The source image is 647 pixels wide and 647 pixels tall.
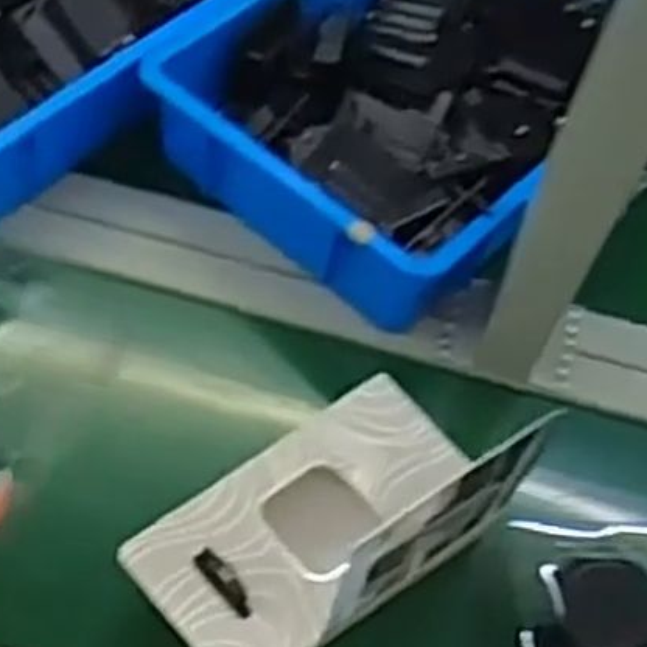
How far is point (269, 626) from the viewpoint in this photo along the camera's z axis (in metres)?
0.70

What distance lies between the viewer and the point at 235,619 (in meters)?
0.69

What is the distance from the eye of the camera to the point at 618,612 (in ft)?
2.48

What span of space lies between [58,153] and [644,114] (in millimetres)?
423

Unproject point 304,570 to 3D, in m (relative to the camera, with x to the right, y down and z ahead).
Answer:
(-0.012, 0.150, 0.727)

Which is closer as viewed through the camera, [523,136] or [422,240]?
[422,240]

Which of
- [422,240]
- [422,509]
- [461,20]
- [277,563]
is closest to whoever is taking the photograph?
[422,509]

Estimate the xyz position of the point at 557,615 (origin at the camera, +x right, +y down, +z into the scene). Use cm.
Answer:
(14.1, 17.8, 74.4)

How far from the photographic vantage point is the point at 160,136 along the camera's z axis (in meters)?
0.94

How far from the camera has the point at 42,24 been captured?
907mm

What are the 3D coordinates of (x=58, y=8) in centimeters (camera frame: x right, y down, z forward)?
(-19.9, -23.5, 90.7)

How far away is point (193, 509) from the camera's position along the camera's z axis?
2.430ft

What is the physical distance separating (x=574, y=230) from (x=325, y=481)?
0.21m

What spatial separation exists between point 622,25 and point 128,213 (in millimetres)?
421

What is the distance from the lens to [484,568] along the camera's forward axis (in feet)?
2.64

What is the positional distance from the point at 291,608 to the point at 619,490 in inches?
28.76

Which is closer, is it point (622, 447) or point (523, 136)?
point (523, 136)

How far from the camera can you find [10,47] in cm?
89.6

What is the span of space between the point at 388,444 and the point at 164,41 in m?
0.35

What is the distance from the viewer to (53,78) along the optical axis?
0.91m

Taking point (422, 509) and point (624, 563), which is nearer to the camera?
point (422, 509)

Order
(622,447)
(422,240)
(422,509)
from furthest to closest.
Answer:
(622,447), (422,240), (422,509)

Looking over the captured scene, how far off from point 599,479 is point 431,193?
1.983ft
